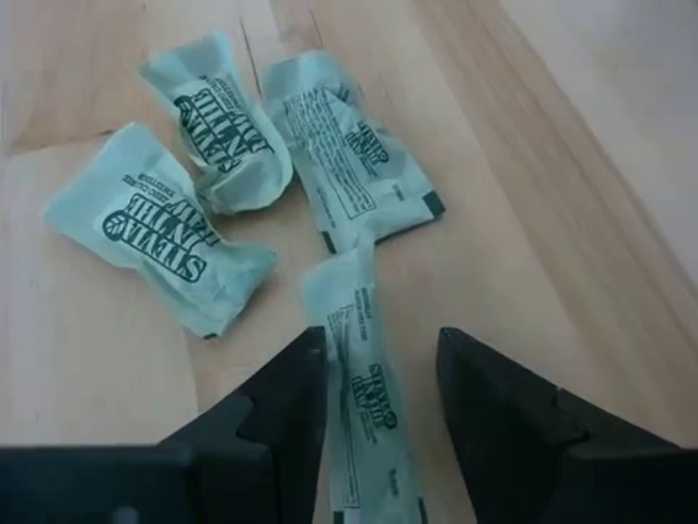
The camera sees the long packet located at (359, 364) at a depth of 0.103 m.
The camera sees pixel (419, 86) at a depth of 0.143 m.
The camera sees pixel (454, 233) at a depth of 0.123 m.
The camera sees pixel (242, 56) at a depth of 0.149 m.
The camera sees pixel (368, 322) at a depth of 0.106 m.
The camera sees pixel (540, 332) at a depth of 0.112 m.
